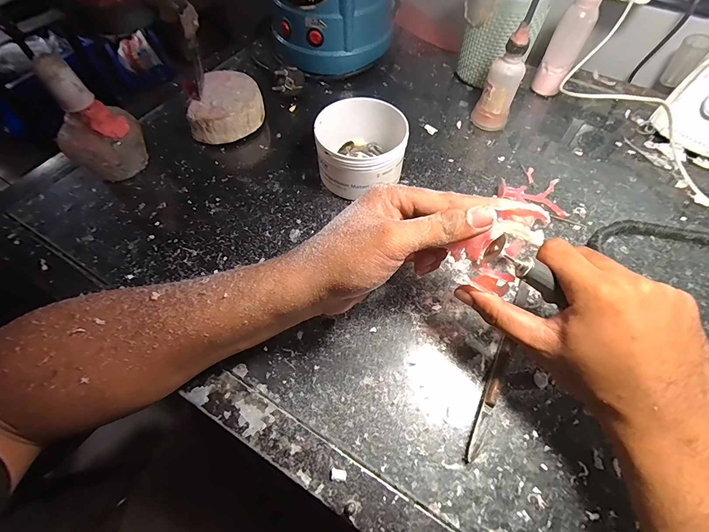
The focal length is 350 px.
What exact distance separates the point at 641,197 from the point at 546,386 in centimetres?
25.8

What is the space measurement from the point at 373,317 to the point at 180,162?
0.291 meters

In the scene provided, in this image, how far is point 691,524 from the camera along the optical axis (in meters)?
0.175

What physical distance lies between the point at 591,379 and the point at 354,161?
25.2cm

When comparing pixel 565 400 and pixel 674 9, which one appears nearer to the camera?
pixel 565 400

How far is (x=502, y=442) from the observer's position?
0.254 meters

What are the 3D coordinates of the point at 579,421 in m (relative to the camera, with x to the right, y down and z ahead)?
(0.170, 0.117, 0.262)

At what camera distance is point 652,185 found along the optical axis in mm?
389

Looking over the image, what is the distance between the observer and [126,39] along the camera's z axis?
69.8 centimetres

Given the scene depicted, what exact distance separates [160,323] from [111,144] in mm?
232

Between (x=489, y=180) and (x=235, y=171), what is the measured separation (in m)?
0.289

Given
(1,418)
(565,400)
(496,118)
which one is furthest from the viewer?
(496,118)

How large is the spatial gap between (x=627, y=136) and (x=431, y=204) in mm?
365

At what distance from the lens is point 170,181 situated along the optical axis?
388 millimetres

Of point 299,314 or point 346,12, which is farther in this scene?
point 346,12

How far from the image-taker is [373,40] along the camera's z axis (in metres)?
0.477

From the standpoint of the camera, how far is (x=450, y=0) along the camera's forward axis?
0.581 m

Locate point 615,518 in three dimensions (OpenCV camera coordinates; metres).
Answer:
(0.174, 0.168, 0.231)

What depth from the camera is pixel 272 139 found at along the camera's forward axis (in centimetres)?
43.0

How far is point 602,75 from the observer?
49.1 cm

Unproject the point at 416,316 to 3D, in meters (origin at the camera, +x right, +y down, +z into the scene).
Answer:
(0.055, 0.044, 0.305)

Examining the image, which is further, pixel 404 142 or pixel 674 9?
pixel 674 9

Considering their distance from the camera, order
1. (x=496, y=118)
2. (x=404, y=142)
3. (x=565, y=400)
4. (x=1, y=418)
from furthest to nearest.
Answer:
(x=496, y=118), (x=404, y=142), (x=565, y=400), (x=1, y=418)
